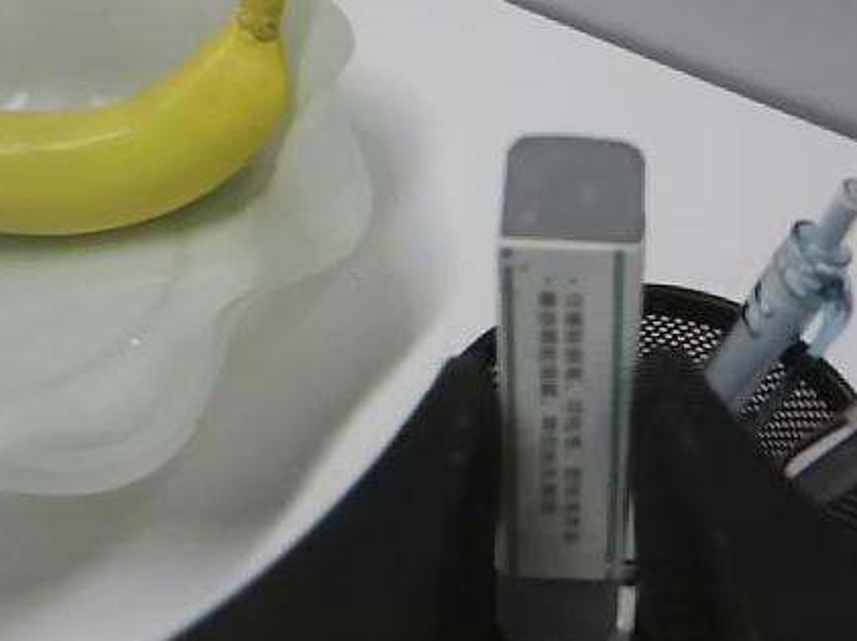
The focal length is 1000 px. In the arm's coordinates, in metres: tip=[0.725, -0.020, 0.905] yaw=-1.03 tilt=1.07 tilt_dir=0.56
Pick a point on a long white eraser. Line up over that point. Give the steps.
Long white eraser: at (568, 263)
Spot straight below the gripper: (569, 432)
Error right in the image ≈ 0.000 m
Error up in the image ≈ 0.008 m
Image right, in the arm's axes = (cos(yaw), sin(yaw)) = (cos(-1.03), sin(-1.03)) = (0.515, -0.857)
Image up, in the arm's axes = (-sin(yaw), cos(yaw)) = (0.857, 0.515)
Move = error right × image right + error up × image up = 0.000 × (0.515, -0.857) + 0.008 × (0.857, 0.515) = (0.007, 0.004) m
Goal = tip + move = (0.725, -0.020) + (0.007, 0.004) = (0.732, -0.016) m
Length of the move = √(0.007² + 0.004²) = 0.008 m
Lined up to begin with (within 0.02 m)? 0.008 < 0.02, so yes
